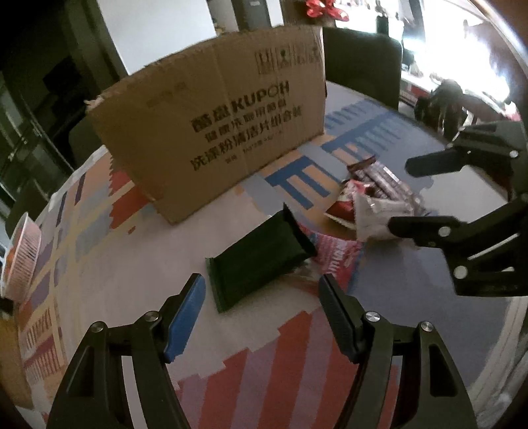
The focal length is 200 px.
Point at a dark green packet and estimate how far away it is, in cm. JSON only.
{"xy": [277, 245], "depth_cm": 15.2}
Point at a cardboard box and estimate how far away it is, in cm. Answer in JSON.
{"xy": [206, 115], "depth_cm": 14.4}
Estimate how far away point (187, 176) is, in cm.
17.5
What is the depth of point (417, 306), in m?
0.124
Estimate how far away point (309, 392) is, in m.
0.109
